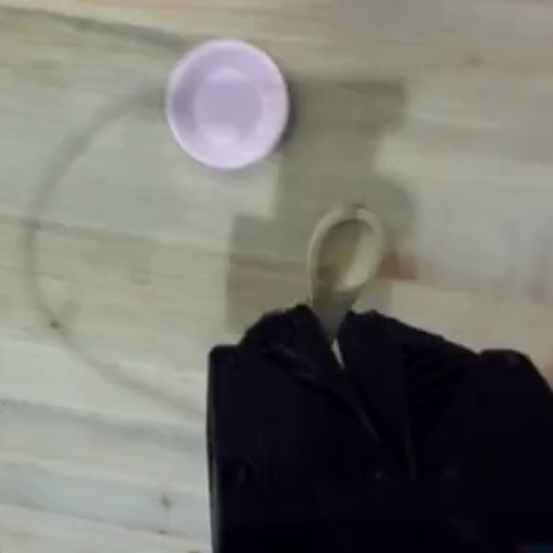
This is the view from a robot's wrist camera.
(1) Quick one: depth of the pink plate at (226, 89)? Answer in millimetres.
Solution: 362 millimetres
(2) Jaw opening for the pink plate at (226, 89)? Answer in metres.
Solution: 0.078 metres
